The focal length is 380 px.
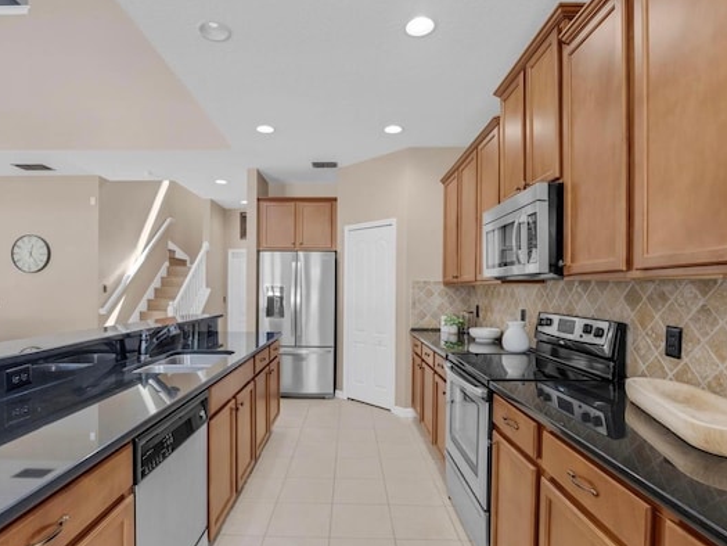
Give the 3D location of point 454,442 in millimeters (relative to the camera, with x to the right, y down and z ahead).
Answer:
(543, 1019, 2284)

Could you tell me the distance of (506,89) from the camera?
2.32 meters

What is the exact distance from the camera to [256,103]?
10.0ft

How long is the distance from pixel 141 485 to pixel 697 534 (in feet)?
4.89

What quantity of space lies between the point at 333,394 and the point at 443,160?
9.72 ft

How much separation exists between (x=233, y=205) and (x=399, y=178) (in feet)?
12.6

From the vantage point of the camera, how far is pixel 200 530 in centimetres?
165

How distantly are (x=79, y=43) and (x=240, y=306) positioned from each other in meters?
4.37

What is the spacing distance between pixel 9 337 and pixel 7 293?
2.09 feet

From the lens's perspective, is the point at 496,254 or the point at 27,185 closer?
the point at 496,254

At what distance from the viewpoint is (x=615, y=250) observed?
1.41 metres

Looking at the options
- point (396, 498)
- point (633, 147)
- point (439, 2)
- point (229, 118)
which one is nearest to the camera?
point (633, 147)

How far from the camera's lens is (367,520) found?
2.18 meters

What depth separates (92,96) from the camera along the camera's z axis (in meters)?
4.12

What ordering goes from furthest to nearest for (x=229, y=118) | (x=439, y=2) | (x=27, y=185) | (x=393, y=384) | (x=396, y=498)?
(x=27, y=185) > (x=393, y=384) > (x=229, y=118) > (x=396, y=498) > (x=439, y=2)

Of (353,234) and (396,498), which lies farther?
(353,234)

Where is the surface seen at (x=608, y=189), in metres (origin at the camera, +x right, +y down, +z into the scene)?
(0.90, -0.31, 1.45)

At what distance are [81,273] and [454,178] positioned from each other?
5202 mm

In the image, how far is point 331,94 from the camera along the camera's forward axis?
2.94m

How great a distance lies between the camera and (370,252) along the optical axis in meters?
4.34

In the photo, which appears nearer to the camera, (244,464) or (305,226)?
(244,464)

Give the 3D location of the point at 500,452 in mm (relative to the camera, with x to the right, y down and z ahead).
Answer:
(606, 799, 1705)

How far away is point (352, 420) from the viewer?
12.5 ft
